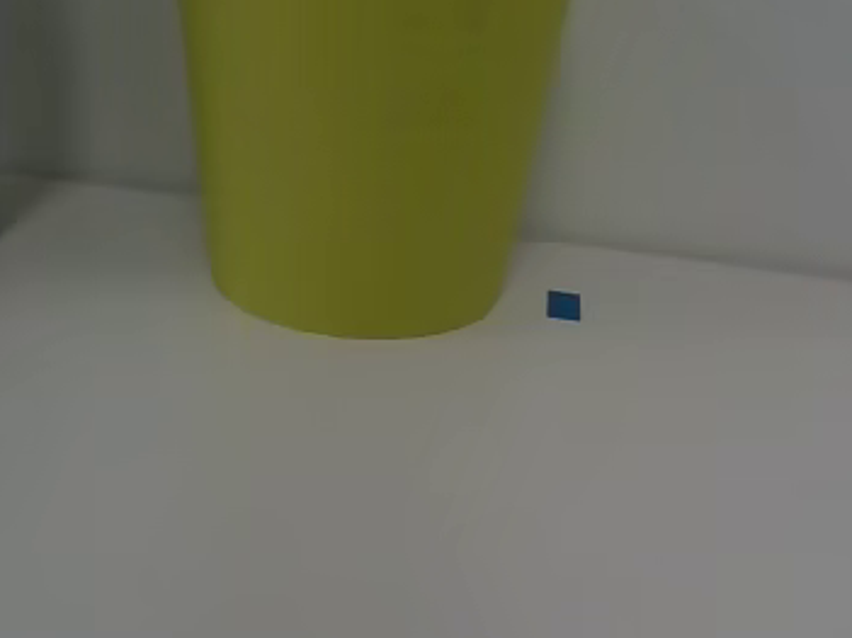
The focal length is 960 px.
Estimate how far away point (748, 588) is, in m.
0.335
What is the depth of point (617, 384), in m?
0.460
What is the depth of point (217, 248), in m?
0.474
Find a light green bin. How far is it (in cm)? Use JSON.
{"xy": [365, 61], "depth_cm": 38.9}
